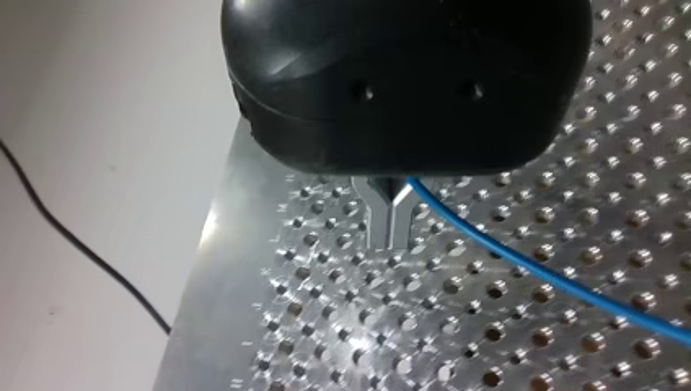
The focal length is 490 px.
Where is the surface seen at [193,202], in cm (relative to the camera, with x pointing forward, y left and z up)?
(124.4, 39.2, 0.9)

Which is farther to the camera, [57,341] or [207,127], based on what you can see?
[207,127]

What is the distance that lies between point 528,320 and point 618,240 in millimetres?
55

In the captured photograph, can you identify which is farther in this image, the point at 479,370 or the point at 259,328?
the point at 259,328

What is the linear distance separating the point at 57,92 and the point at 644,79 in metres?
1.77

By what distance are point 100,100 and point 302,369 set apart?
60.49 inches

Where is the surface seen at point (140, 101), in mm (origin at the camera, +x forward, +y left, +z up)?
(1466, 615, 308)

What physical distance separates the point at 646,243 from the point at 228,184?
22.9 cm

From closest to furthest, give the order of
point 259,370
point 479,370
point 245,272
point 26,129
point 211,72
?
point 479,370 → point 259,370 → point 245,272 → point 211,72 → point 26,129

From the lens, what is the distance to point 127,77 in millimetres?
1536

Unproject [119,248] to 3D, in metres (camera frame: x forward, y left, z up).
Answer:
(1.237, 0.571, -0.105)

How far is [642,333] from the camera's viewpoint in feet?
0.68

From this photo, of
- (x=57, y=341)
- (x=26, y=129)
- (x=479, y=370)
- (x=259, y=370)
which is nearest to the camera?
(x=479, y=370)

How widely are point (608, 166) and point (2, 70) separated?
211.1cm

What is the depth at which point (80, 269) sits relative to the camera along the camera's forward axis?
4.046 ft

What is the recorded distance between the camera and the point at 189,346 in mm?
269

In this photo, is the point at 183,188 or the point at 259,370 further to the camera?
the point at 183,188

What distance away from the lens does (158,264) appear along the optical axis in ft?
3.89

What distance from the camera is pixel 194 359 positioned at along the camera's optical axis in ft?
0.87

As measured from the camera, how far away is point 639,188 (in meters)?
0.23

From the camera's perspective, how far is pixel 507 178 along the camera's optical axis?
0.26 metres

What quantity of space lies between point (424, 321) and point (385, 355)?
2.5 centimetres

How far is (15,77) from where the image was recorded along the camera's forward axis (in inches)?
68.07
